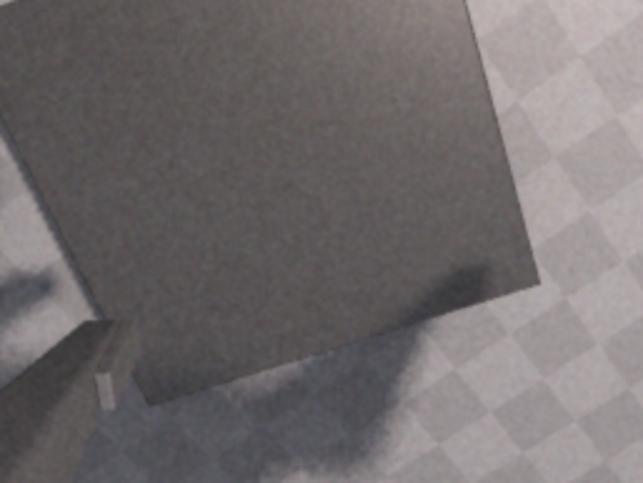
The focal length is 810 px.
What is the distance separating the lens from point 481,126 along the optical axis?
0.200 metres

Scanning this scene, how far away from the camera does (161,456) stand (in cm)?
26.6

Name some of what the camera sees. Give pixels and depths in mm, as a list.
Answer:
- box (266,133): 201 mm

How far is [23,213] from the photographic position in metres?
0.233

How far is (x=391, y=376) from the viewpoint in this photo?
255 mm

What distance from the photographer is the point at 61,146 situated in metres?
0.202

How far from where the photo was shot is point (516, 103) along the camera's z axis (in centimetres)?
22.2

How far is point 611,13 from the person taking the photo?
0.212 metres

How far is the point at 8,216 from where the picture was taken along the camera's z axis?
234 mm
